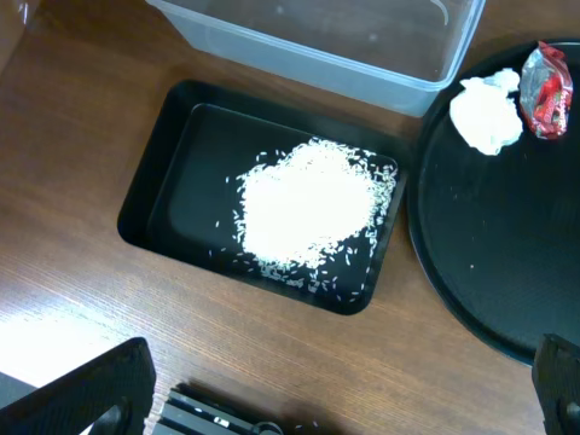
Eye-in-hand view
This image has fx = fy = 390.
If the robot shifts sideways to the camera's left, does it go toward or away from the red wrapper?
away from
If the gripper closed right now aiming at the red wrapper, on which side of the red wrapper, from the camera's view, would the gripper close, right or left?
left
